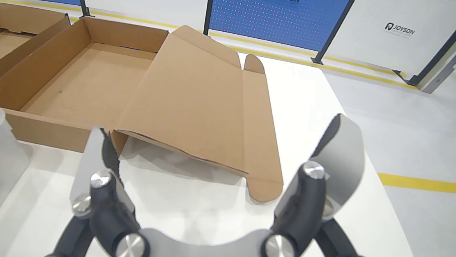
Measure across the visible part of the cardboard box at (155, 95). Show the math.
True span: about 48.2 cm
Edges: (21, 61), (274, 126)
Span in pixels = sqrt((274 - 21)^2 + (126 - 61)^2) = 261 px
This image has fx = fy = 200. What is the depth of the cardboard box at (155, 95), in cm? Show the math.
Distance = focal length * true span / span in pixels = 200 * 48.2 / 261 = 36.9 cm
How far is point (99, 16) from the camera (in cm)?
237.3
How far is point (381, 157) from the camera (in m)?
1.492
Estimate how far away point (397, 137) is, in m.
1.693
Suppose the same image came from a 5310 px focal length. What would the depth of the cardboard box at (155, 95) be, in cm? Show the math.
Distance = focal length * true span / span in pixels = 5310 * 48.2 / 261 = 980.6 cm
